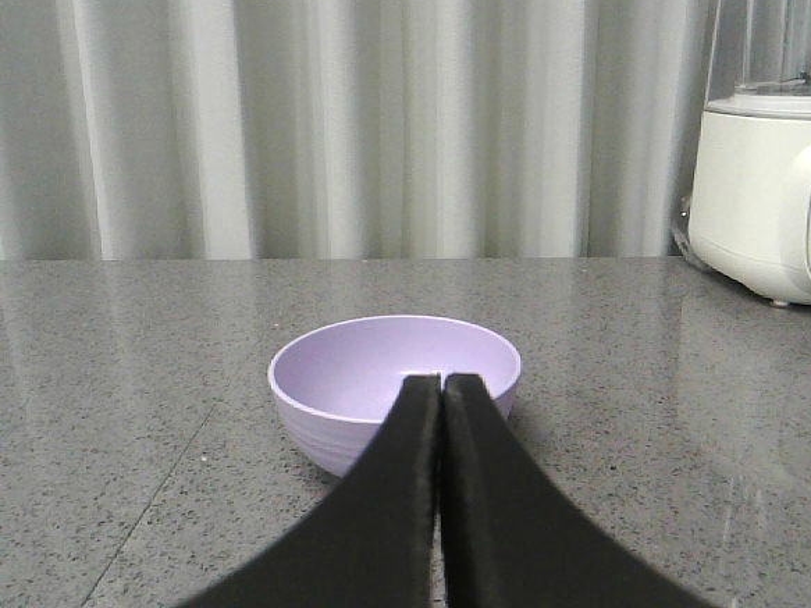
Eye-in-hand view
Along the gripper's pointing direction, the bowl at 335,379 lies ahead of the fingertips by 0.249 m.
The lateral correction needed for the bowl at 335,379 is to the left.
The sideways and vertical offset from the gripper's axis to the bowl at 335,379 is 0.062 m to the left and 0.144 m down.
